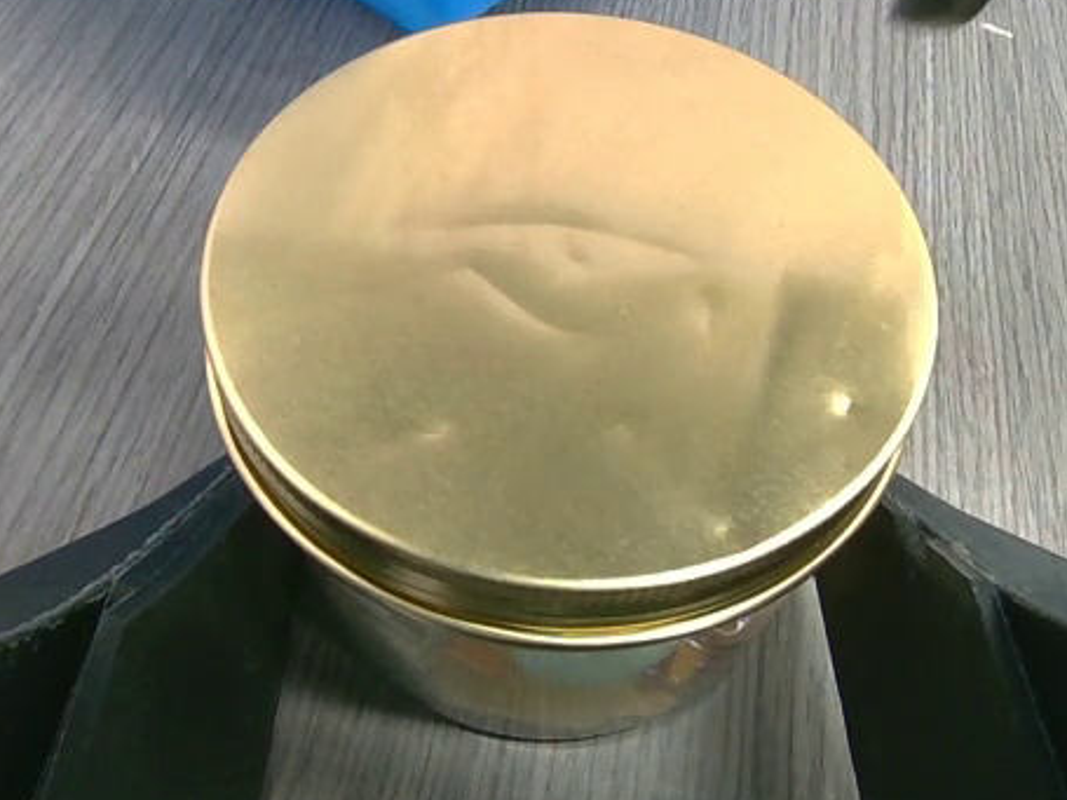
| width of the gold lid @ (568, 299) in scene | 7.8 centimetres |
